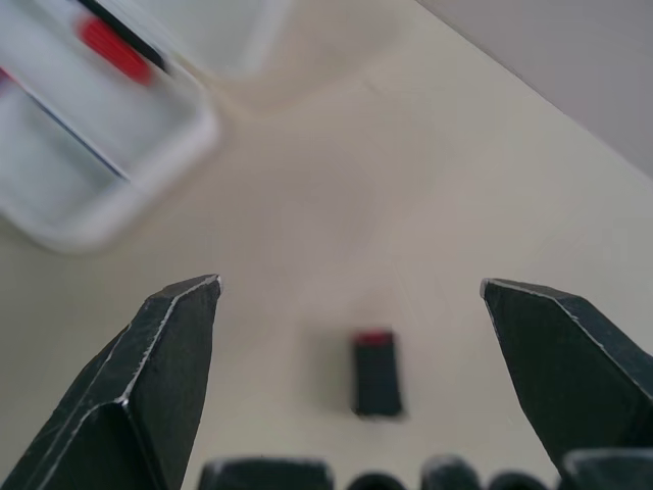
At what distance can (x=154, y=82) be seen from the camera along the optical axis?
179 mm

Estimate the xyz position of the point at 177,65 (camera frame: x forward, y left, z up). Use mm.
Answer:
(178, 64, 79)

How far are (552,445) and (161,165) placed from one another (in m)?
0.161

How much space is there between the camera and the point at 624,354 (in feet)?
0.205

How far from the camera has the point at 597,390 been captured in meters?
0.064

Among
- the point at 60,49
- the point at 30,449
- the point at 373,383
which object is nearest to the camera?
the point at 30,449

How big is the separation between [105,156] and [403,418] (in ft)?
0.515

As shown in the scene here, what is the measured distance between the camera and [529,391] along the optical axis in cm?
8.2

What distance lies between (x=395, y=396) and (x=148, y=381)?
10.2 centimetres

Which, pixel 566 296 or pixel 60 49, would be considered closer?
pixel 566 296

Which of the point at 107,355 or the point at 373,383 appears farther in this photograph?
the point at 373,383

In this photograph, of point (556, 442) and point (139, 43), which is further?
point (139, 43)

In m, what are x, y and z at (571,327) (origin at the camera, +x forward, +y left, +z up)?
(0.070, -0.043, -0.014)

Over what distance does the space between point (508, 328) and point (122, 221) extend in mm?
142

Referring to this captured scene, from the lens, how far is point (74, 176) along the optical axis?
163 mm

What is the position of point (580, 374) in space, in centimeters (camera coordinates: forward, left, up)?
(6.8, -4.4, -2.2)

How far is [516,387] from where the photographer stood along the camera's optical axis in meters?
0.087

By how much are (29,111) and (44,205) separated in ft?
0.147

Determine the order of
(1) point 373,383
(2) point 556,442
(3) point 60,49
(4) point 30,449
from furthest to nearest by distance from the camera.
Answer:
(3) point 60,49
(1) point 373,383
(2) point 556,442
(4) point 30,449

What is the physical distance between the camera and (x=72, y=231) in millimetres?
156

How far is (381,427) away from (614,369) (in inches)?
3.94

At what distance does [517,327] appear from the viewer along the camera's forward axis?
0.284ft

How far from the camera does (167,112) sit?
176 mm
